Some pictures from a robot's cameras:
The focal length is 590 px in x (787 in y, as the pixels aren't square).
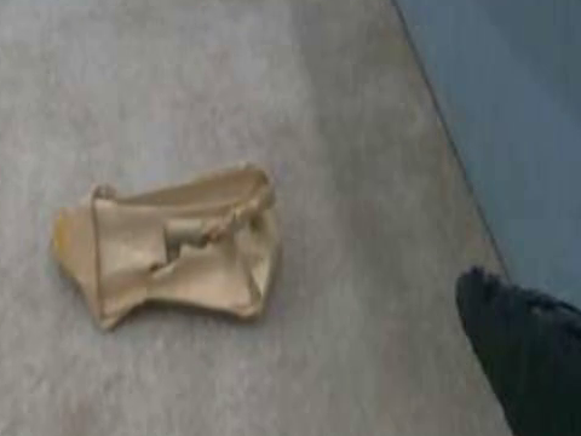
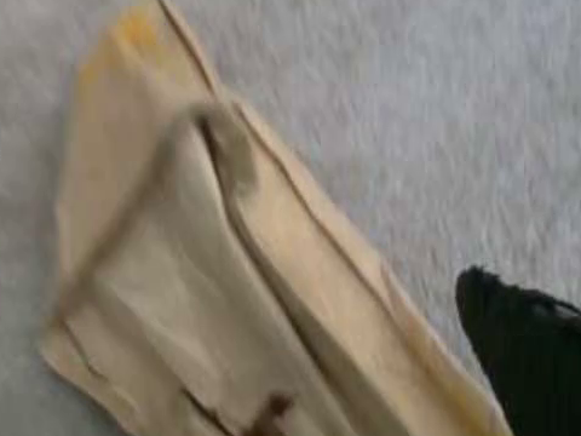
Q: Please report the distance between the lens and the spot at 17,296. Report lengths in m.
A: 0.161 m
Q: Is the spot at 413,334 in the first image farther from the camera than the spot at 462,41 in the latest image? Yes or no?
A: Yes
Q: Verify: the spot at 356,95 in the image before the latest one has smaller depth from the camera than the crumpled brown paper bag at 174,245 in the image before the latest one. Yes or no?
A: No
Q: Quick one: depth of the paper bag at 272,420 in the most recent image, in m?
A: 0.143 m
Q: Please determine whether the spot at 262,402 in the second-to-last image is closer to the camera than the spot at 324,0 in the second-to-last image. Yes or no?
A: Yes
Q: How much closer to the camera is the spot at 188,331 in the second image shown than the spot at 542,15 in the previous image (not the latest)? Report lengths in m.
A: 0.278 m
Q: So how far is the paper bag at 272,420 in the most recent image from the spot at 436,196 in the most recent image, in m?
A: 0.118 m
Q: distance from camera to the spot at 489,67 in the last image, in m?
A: 0.269 m
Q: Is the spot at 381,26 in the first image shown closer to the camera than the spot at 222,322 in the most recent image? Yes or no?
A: No
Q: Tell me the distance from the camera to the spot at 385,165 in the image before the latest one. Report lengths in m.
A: 0.559 m
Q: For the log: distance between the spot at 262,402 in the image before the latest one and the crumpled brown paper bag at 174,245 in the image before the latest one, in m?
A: 0.107 m
